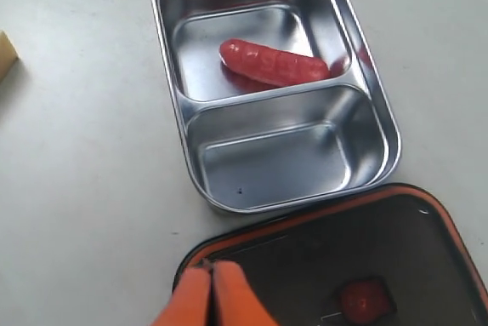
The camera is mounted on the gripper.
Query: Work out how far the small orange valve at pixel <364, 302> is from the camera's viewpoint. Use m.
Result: The distance between the lens and the small orange valve at pixel <364, 302> is 0.311 metres.
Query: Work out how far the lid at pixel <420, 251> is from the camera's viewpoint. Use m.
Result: The distance between the lens and the lid at pixel <420, 251> is 0.332 metres.
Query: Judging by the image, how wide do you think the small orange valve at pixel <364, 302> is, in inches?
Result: The width across the small orange valve at pixel <364, 302> works out to 1.5 inches.
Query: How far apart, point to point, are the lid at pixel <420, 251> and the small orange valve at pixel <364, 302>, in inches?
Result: The segment joining the lid at pixel <420, 251> and the small orange valve at pixel <364, 302> has a length of 2.6 inches.
